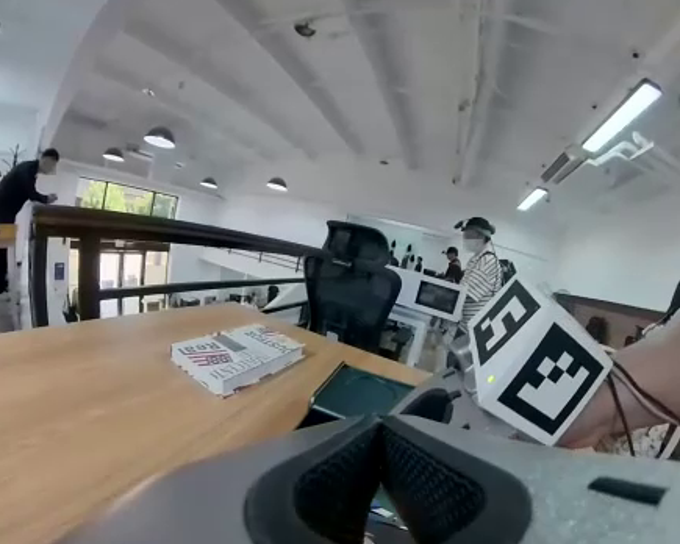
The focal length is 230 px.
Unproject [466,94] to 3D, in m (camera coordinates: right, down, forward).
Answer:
(1.483, -2.284, 2.377)

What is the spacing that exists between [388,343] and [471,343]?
117.2 centimetres

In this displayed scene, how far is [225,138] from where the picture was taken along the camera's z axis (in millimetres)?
5341

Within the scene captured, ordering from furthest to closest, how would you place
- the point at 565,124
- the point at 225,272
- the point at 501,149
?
the point at 225,272 > the point at 501,149 > the point at 565,124

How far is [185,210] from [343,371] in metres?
9.047

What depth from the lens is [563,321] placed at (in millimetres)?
87

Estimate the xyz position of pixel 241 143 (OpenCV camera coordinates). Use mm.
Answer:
(-2530, -3285, 5615)

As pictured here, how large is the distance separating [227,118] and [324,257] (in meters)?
5.558

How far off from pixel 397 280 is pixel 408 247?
5.017 metres

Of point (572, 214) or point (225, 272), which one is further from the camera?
point (225, 272)

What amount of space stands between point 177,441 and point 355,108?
16.385ft

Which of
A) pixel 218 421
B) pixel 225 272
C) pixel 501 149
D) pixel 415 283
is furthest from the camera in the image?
pixel 225 272

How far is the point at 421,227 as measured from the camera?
17.677ft

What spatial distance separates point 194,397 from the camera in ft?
1.084

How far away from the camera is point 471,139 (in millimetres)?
3311

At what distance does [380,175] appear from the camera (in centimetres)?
568.4

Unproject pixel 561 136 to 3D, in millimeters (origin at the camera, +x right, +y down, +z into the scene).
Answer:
(2952, -2016, 2239)

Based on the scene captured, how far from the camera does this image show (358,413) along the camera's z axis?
0.931ft

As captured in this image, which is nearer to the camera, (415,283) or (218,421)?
(218,421)

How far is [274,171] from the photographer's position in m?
6.611

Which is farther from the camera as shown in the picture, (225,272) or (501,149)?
(225,272)

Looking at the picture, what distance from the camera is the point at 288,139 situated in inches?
214.59

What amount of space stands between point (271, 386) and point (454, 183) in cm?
598.7
